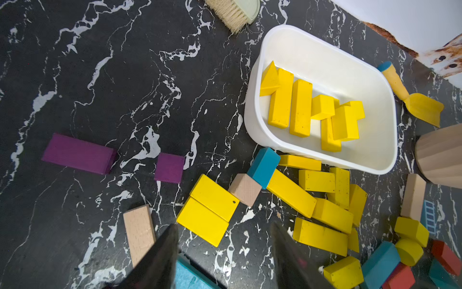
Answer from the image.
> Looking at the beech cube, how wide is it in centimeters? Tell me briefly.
Approximately 3.6 cm.
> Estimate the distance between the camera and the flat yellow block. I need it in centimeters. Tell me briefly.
The camera is 20.2 cm from the flat yellow block.
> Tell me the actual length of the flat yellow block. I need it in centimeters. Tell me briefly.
around 6.1 cm
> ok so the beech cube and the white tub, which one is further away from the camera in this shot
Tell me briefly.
The white tub is deeper.
